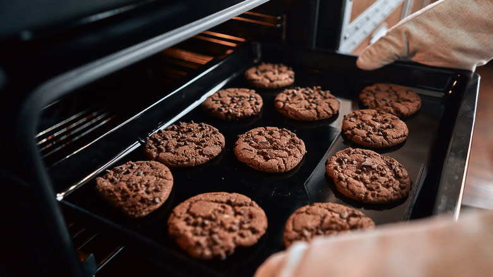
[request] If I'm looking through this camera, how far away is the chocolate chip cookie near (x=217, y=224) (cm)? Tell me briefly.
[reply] Roughly 38.4 cm.
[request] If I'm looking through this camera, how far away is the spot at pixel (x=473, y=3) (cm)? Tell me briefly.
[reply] Roughly 51.2 cm.
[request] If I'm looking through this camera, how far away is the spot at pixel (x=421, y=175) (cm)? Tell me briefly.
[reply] Roughly 45.5 cm.
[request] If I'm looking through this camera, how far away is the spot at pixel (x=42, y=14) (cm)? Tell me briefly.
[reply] Roughly 27.4 cm.
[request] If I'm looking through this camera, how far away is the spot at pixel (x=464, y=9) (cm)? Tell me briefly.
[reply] Roughly 51.7 cm.
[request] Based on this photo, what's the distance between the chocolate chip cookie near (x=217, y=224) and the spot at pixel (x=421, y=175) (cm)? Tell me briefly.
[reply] I get 21.5 cm.
